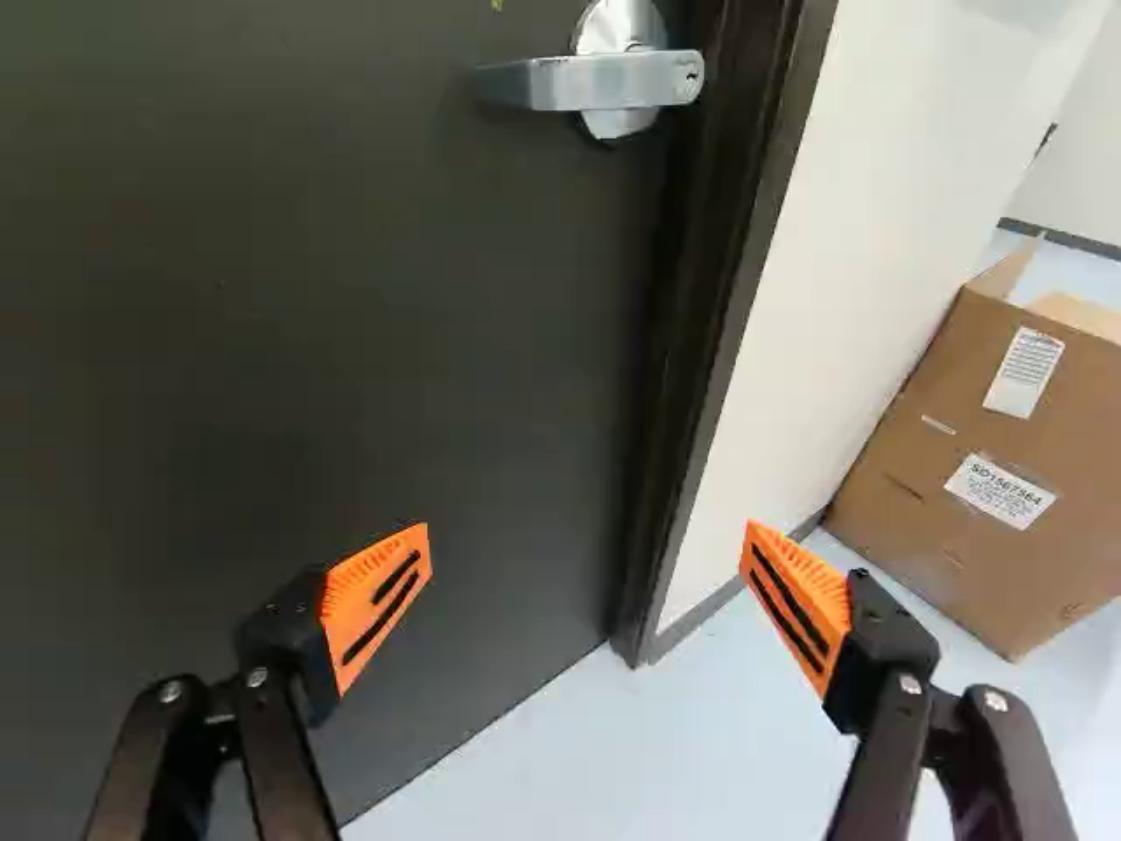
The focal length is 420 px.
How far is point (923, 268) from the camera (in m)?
0.630
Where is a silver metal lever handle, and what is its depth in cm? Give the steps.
Location: (640, 77)
Edges: (477, 87), (703, 74)
Span in pixels = √((703 − 477)² + (87 − 74)²) = 226 px
True span ≈ 14.1 cm
Distance from the camera = focal length × true span ÷ span in pixels = 420 × 14.1 ÷ 226 = 26.2 cm
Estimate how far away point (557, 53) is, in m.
0.271
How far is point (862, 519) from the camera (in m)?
1.095
